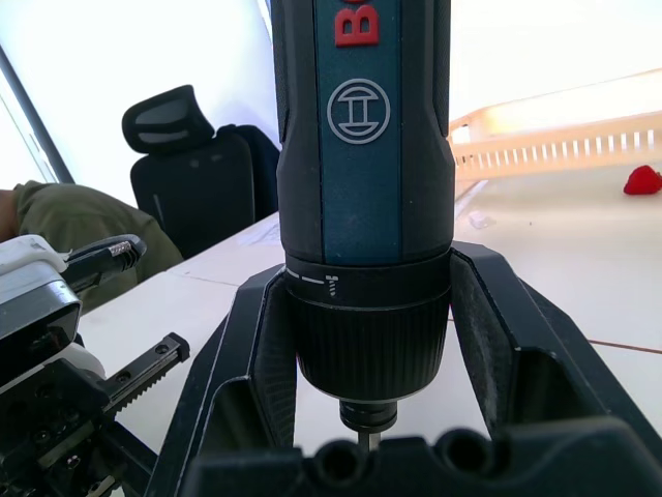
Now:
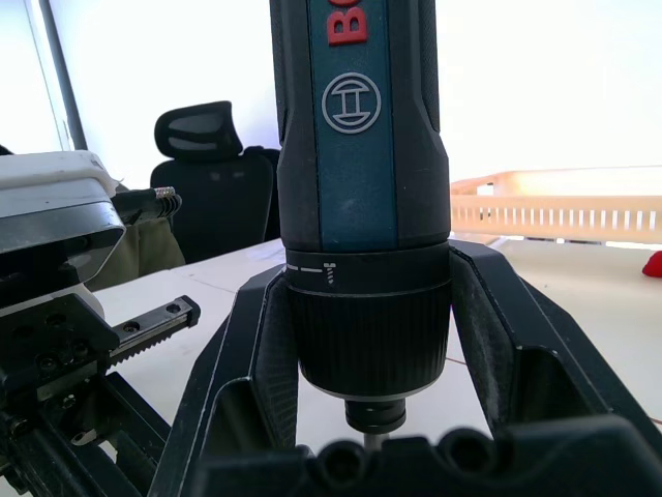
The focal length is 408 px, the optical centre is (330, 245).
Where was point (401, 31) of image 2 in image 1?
moved
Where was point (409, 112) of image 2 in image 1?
moved
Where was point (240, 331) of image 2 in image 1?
on the gripper
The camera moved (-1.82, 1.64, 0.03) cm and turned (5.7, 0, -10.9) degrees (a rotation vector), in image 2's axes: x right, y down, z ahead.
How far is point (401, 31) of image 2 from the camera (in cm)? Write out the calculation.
Same point in image 1: it moved, so can't triangulate
Depth by eye ≈ 7.6 cm
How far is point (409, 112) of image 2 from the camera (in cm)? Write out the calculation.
Same point in image 1: it moved, so can't triangulate
Depth by eye ≈ 7.8 cm
